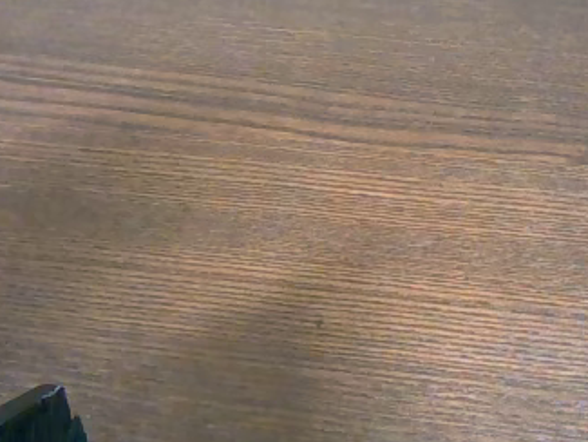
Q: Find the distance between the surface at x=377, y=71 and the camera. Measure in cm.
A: roughly 27.8 cm
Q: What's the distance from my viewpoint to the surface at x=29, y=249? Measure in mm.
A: roughly 233 mm
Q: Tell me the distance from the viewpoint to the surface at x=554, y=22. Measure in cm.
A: roughly 29.2 cm
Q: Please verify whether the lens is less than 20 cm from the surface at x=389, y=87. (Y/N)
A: N
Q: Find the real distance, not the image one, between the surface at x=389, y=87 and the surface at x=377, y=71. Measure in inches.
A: roughly 0.5 in
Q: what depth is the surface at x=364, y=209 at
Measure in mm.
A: roughly 235 mm
